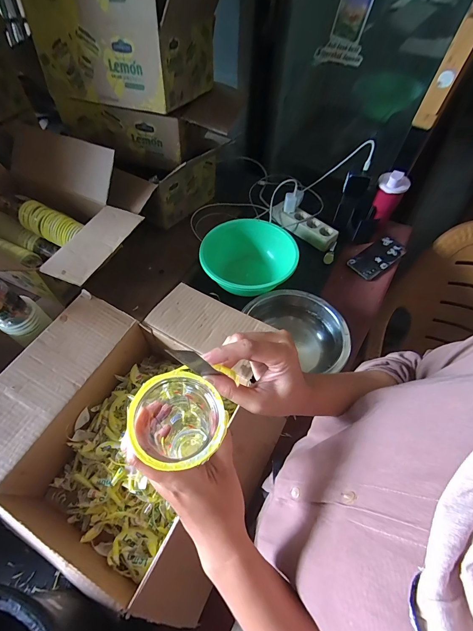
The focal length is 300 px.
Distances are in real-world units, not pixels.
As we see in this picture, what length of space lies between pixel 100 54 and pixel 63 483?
848mm

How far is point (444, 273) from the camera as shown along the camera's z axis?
1015 mm

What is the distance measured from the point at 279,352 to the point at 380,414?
0.108 m

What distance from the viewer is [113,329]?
0.517m

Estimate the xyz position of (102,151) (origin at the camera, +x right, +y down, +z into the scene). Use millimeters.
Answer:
(-309, -367, 695)

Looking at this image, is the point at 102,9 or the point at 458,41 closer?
the point at 102,9

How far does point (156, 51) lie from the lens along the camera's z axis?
0.613m

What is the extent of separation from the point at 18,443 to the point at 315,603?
1.410 feet

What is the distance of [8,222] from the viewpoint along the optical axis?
0.742m

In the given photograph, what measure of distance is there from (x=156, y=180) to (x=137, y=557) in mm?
772

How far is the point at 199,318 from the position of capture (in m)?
0.555

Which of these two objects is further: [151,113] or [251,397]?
[151,113]

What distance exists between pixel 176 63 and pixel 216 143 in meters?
0.283

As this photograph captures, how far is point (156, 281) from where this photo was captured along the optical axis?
785 millimetres

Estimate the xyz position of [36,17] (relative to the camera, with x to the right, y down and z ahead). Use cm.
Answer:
(-41.8, -61.1, 65.5)

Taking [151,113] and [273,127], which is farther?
[273,127]

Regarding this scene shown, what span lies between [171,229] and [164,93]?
29.7 centimetres

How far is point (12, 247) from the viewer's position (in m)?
0.705

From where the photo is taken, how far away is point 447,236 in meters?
0.973

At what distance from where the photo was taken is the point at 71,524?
0.437m

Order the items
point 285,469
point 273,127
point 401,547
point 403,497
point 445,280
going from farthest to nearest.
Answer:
point 273,127
point 445,280
point 285,469
point 403,497
point 401,547

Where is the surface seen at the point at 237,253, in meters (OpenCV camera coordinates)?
(-0.001, -0.152, 0.783)

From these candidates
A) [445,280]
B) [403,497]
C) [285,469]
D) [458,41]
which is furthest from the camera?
[445,280]
